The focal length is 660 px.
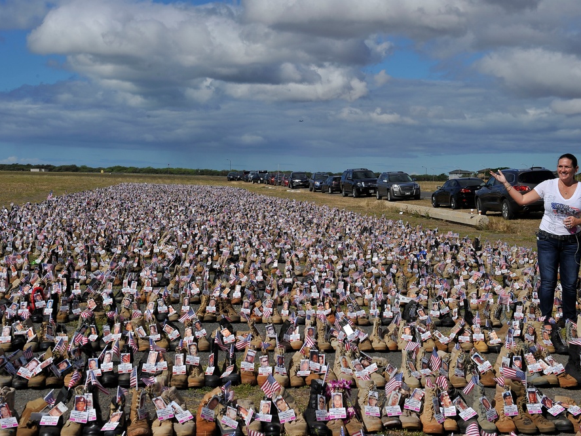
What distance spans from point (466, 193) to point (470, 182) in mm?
1468

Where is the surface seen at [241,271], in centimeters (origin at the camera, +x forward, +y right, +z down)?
(1012, -75, 81)

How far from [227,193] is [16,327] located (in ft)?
102

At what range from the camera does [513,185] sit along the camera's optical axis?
2206cm

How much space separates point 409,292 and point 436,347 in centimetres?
189

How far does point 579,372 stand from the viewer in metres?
5.86

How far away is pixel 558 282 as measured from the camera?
33.1 ft

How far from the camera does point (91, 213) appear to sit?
65.1ft

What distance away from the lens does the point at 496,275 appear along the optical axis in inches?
424

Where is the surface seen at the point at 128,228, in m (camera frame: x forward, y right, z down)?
(15.59, -3.84, 0.25)

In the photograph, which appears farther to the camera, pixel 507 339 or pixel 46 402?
pixel 507 339

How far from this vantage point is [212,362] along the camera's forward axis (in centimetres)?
580

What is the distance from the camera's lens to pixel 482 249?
44.3ft

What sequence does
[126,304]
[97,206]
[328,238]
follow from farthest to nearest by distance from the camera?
[97,206]
[328,238]
[126,304]

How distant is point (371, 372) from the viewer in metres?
5.51

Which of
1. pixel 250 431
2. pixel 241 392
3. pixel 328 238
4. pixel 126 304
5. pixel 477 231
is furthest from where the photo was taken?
pixel 477 231

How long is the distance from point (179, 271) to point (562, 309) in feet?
17.4

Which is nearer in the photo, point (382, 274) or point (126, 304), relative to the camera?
point (126, 304)

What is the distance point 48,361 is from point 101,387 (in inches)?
38.3

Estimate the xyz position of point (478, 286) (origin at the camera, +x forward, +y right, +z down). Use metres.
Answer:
(9.13, 2.59, 0.95)

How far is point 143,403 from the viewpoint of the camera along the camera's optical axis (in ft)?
15.4

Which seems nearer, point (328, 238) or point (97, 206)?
point (328, 238)

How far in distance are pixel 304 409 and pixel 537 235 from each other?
144 inches
